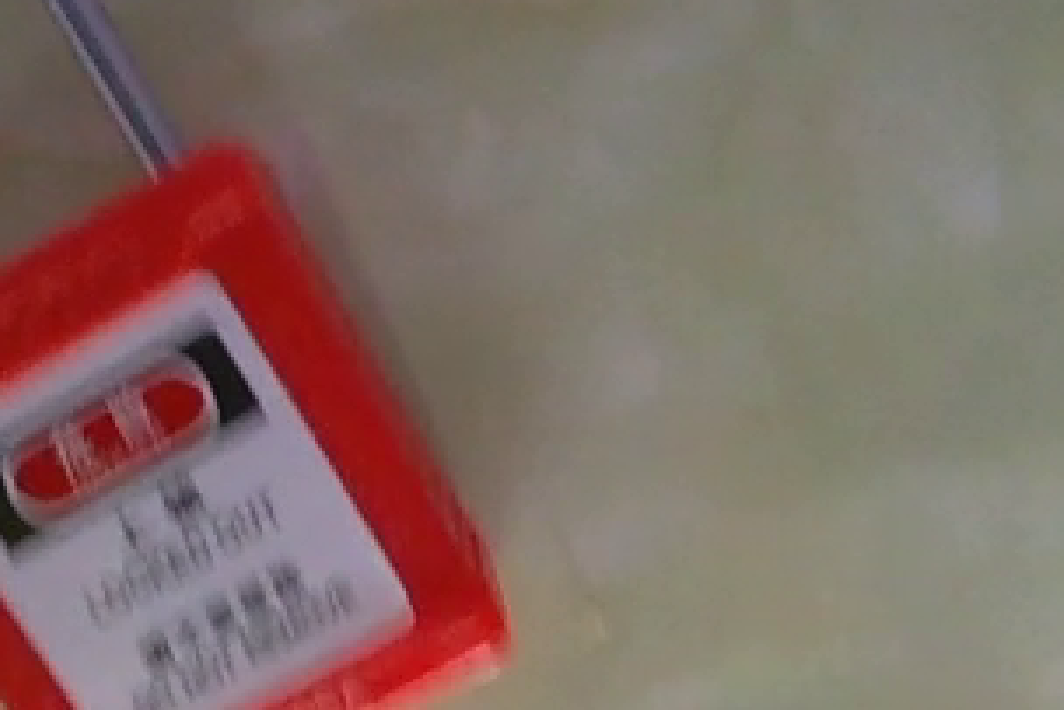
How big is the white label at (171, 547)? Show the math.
Real size ~ 3.1 cm
Edge pixels: (59, 358), (263, 701)
Apparent size = sqrt((263 - 59)**2 + (701 - 358)**2) = 399 px
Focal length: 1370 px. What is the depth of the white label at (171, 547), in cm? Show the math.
Depth = focal length * real size / apparent size = 1370 * 3.1 / 399 = 10.6 cm
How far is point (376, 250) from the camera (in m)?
0.12
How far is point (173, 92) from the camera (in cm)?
11.7
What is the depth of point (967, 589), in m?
0.13
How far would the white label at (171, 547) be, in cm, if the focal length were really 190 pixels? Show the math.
Depth = focal length * real size / apparent size = 190 * 3.1 / 399 = 1.5 cm
